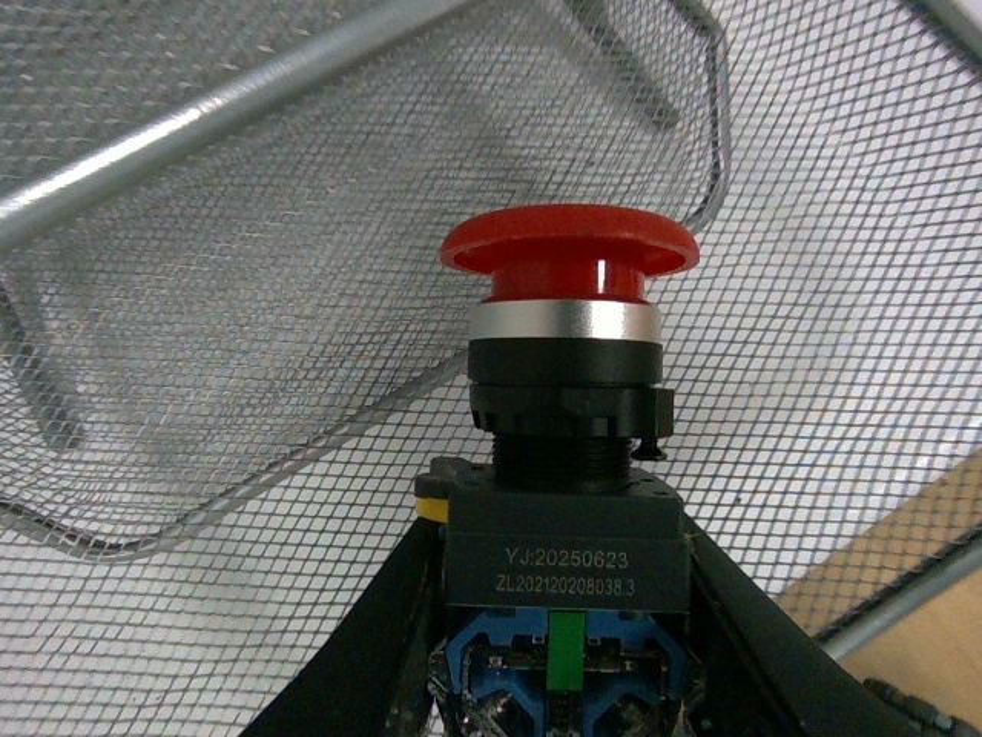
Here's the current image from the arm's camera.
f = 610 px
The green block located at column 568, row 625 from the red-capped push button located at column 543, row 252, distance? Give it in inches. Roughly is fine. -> Approximately 2 inches.
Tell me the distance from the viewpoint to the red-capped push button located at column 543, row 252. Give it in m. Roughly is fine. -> Maybe 0.08 metres.
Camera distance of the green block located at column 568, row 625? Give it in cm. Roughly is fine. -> About 8 centimetres from the camera.
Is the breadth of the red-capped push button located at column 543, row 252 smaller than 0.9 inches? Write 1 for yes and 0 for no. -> 1
